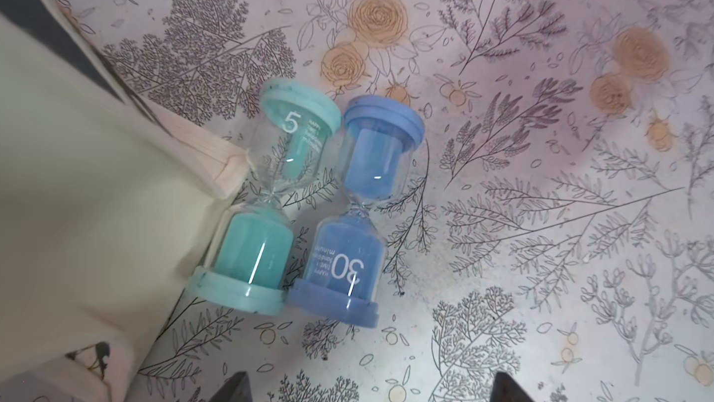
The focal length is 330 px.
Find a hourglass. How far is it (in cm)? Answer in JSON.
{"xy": [235, 278], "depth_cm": 14.0}
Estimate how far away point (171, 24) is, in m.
0.200
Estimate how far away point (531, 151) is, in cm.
20.4
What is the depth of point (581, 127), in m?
0.210
